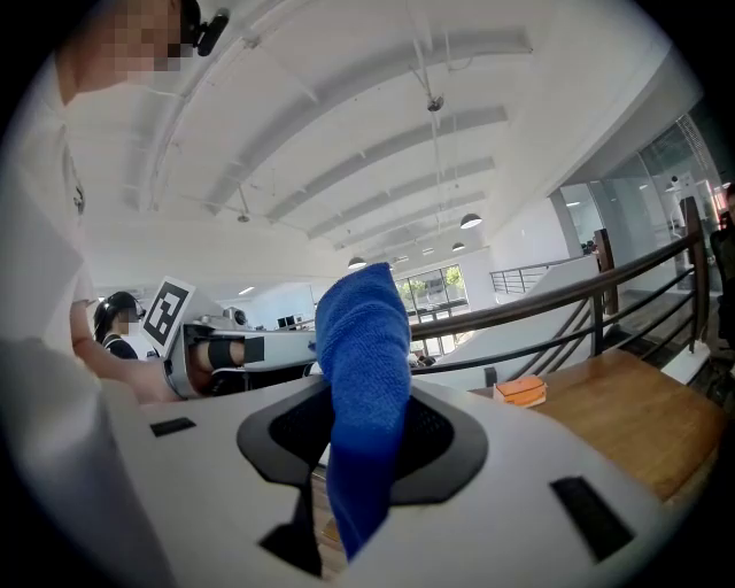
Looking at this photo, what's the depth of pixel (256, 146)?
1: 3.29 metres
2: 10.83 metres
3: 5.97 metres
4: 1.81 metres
4
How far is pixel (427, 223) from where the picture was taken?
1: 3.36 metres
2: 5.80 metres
2
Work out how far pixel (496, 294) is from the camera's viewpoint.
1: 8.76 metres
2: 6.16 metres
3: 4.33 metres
2
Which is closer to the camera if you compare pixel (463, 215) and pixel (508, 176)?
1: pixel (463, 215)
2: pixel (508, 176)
2
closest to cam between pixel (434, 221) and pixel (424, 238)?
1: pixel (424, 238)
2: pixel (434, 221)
2
